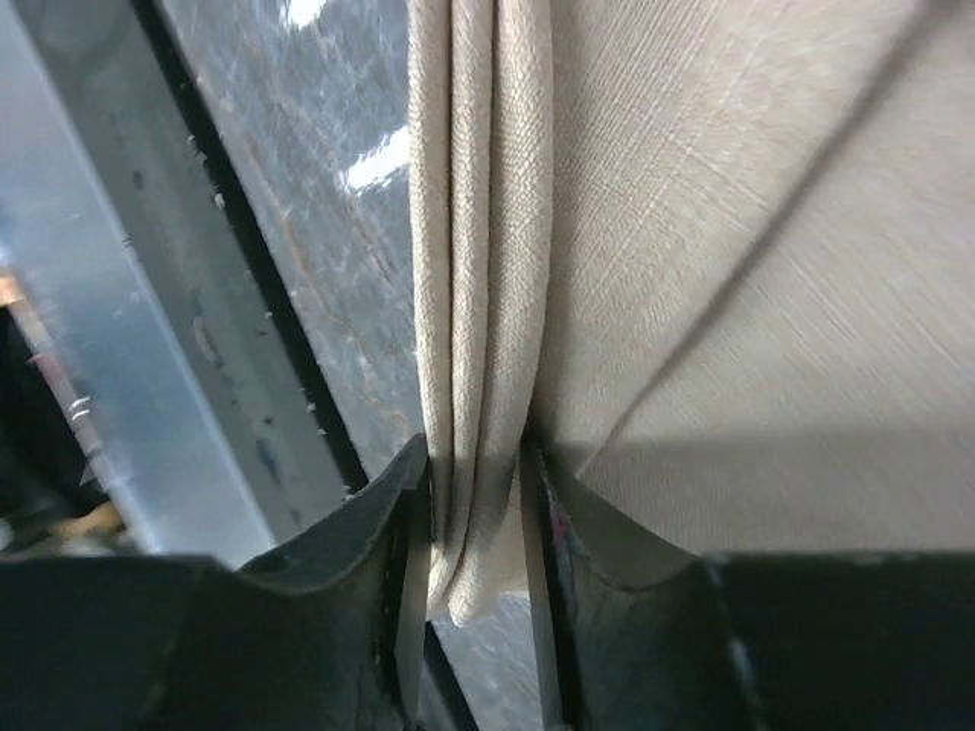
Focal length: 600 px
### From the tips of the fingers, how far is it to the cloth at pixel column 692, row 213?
About 3.0 inches from the cloth at pixel column 692, row 213.

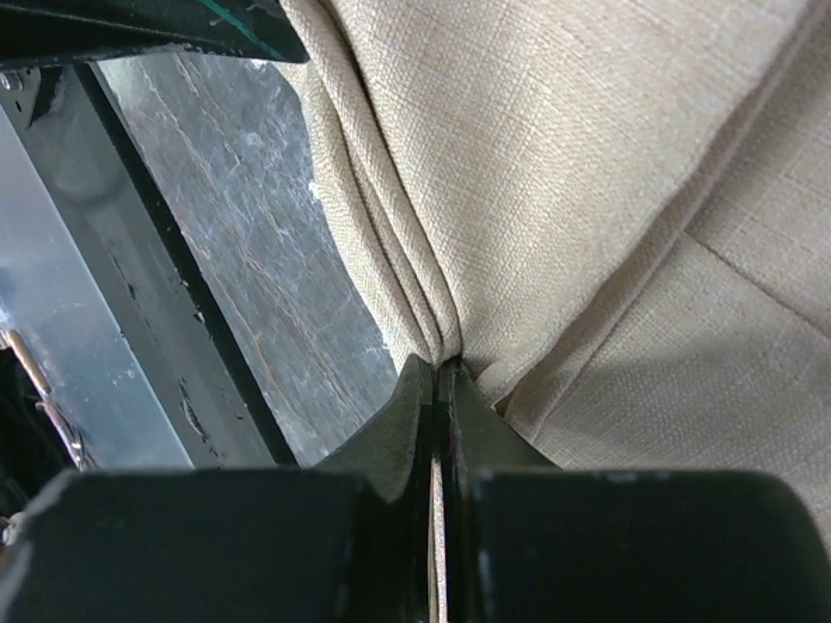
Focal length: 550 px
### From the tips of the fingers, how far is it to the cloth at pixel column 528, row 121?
About 2.8 inches from the cloth at pixel column 528, row 121.

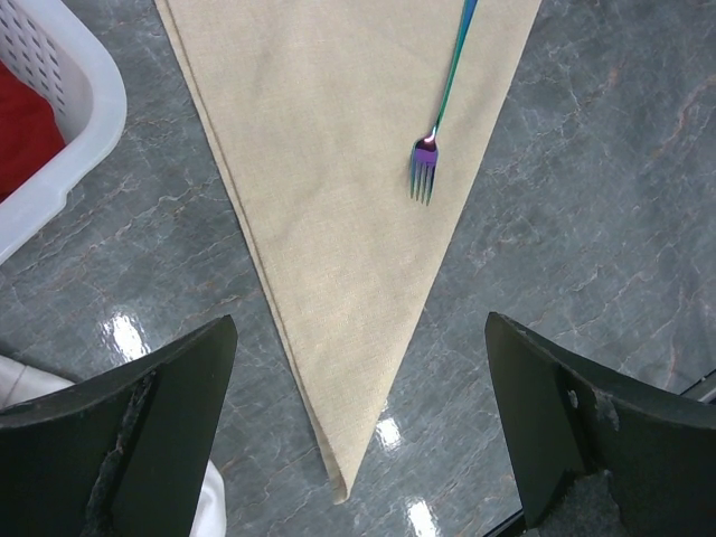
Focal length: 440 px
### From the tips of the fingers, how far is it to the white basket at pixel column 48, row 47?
About 7.9 inches from the white basket at pixel column 48, row 47.

